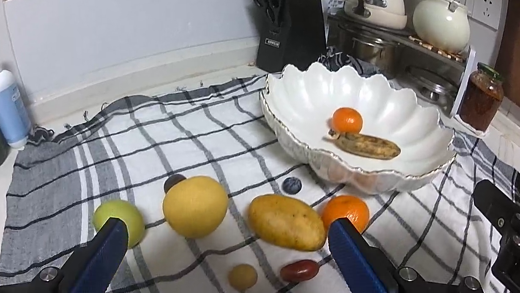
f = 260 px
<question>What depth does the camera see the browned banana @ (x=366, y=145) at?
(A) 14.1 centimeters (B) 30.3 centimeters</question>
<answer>B</answer>
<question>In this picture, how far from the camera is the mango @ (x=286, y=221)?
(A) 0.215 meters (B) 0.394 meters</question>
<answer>A</answer>
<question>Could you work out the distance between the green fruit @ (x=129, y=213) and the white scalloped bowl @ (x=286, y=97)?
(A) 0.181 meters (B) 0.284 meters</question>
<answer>B</answer>
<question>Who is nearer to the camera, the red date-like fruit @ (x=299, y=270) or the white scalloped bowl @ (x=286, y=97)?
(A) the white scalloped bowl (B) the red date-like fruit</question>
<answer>B</answer>
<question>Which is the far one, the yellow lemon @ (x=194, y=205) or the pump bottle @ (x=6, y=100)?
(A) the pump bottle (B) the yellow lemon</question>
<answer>A</answer>
